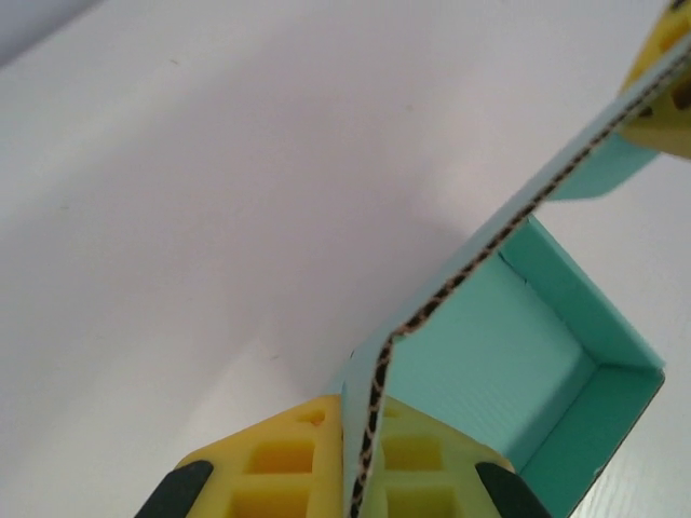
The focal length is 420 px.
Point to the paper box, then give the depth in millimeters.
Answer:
(518, 367), 254 millimeters

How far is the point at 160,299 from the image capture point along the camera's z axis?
0.24 metres

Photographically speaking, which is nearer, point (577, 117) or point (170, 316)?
point (170, 316)

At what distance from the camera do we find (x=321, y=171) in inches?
11.30

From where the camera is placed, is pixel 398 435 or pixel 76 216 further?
pixel 76 216

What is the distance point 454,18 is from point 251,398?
0.34 m

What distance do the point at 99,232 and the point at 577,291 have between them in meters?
0.29

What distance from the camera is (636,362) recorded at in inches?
9.89

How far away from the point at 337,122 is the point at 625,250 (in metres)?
0.22

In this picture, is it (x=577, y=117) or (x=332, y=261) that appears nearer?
(x=332, y=261)

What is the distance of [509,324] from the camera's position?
0.26m

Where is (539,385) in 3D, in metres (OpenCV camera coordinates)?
(0.118, 0.076, 0.251)

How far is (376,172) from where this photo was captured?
11.52 inches

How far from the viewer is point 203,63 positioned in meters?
0.31

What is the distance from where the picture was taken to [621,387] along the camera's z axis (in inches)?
9.68

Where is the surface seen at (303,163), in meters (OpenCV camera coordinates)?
(-0.026, -0.065, 0.287)

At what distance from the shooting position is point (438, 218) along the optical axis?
0.937ft

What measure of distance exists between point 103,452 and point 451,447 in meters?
0.21

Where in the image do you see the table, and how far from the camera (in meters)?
(194,216), 0.263 meters
